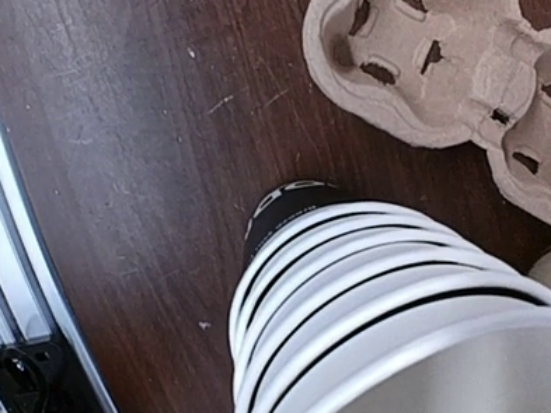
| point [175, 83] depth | 24.8 centimetres |
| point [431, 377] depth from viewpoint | 13.3 centimetres |
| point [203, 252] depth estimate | 27.0 centimetres |
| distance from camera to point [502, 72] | 21.5 centimetres |
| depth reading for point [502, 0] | 20.9 centimetres |
